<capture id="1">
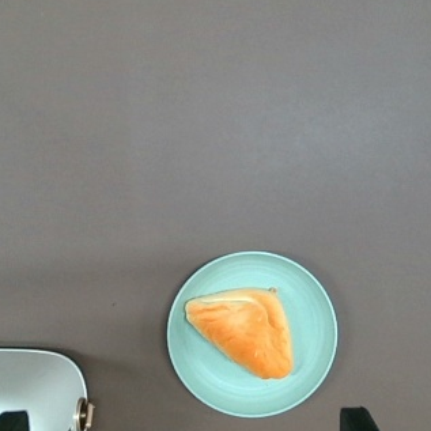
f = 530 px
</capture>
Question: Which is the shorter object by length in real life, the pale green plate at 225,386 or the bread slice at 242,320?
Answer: the bread slice

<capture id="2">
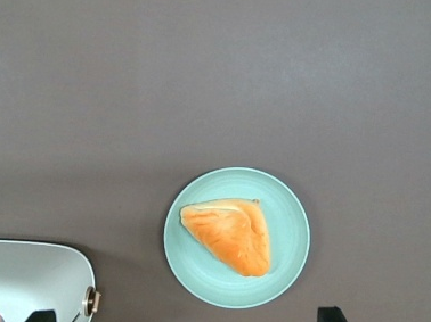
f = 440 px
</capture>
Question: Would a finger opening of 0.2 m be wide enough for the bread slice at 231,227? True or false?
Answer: true

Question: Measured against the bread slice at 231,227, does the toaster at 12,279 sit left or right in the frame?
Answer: left

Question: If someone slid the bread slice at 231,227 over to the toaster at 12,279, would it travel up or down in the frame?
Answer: down

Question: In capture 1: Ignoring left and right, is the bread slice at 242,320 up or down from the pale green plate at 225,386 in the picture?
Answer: up

